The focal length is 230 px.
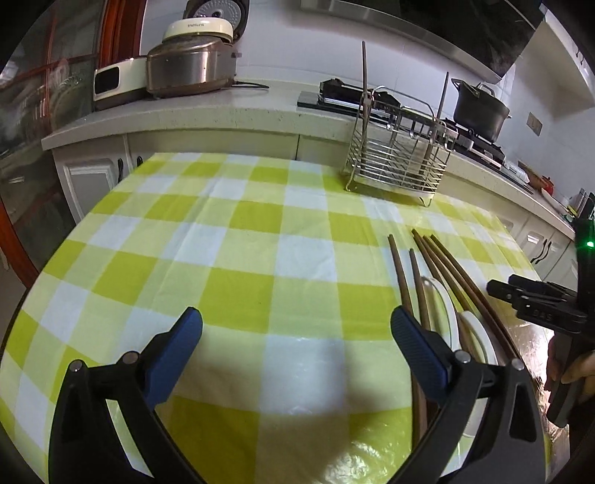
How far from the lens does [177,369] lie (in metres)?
0.076

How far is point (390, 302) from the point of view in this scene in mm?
193

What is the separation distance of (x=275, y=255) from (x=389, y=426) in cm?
17.8

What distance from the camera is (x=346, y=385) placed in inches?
5.24

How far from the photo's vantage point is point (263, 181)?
32.9cm

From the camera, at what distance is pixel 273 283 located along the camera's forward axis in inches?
7.57

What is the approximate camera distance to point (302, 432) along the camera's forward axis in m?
0.106

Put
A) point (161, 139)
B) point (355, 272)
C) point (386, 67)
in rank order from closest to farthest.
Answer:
point (355, 272) → point (161, 139) → point (386, 67)

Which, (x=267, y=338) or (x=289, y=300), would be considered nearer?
(x=267, y=338)

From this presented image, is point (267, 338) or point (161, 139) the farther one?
point (161, 139)

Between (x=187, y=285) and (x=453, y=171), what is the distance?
0.487 m

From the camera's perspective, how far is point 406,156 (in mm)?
298

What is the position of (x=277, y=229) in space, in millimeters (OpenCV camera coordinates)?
(-21, -16, 248)

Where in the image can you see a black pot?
(480,108)

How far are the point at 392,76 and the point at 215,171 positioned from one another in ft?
2.804

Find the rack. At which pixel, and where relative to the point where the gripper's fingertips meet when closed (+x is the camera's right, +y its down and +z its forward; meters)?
[396, 160], offset (0.147, -0.159, 0.170)

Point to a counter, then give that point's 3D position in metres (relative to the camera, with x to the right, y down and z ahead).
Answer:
(223, 115), at (-0.124, -0.218, 0.331)

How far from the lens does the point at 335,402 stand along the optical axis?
12.3 centimetres

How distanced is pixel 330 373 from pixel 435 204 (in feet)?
1.218

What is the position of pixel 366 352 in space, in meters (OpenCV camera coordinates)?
(0.052, 0.080, 0.154)

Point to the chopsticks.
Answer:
[402, 276]
